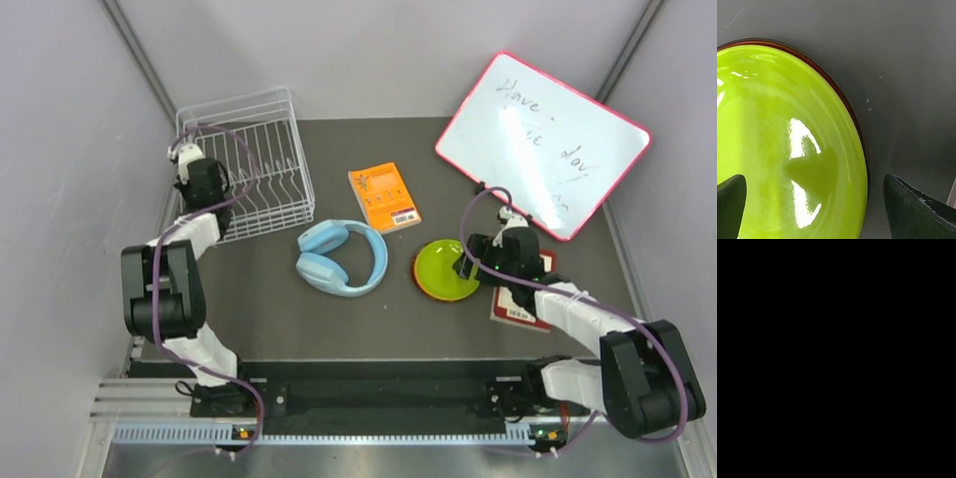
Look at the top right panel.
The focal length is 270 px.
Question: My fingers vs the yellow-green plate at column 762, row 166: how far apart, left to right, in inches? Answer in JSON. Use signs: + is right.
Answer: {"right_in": -1.3}

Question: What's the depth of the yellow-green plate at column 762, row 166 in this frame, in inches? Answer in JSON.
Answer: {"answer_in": 6.8}

